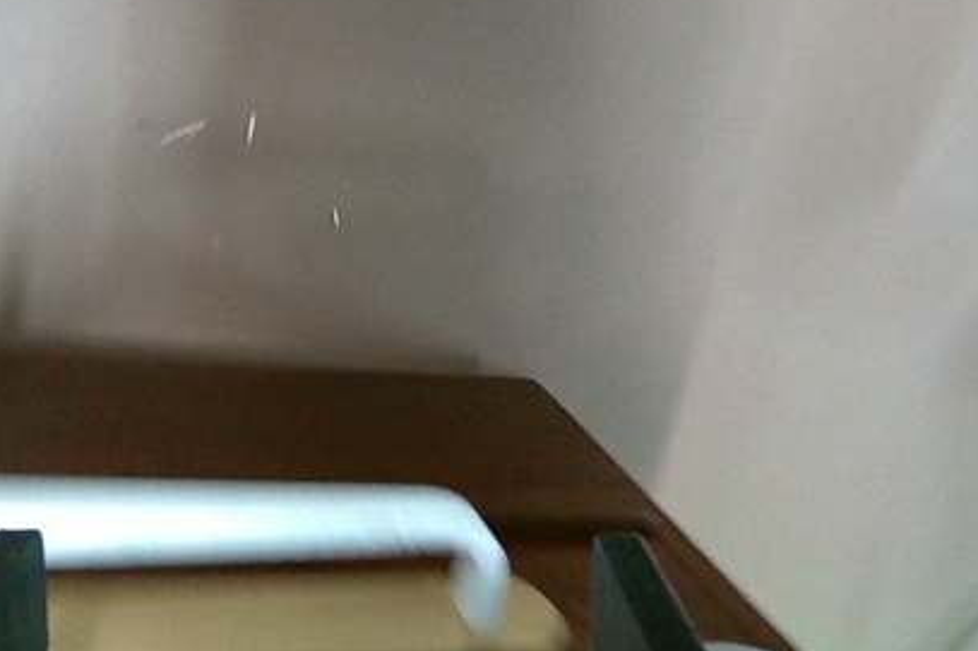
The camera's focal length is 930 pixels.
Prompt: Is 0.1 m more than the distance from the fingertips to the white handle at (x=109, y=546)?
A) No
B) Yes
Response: B

